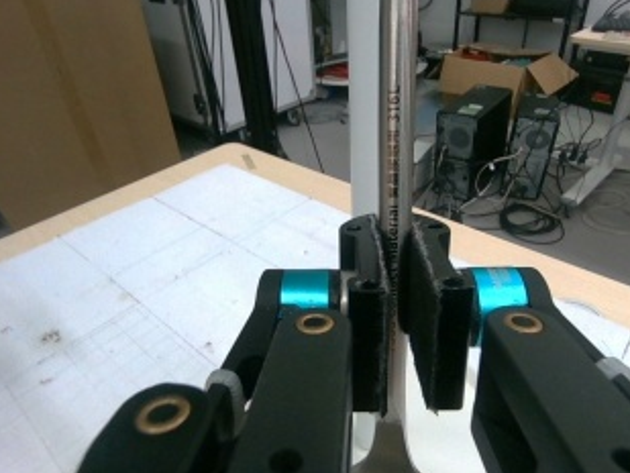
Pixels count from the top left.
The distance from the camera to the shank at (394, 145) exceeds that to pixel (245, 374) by 2 centimetres.
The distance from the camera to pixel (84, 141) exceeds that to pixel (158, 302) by 141 centimetres.
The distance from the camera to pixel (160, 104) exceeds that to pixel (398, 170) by 192 centimetres.
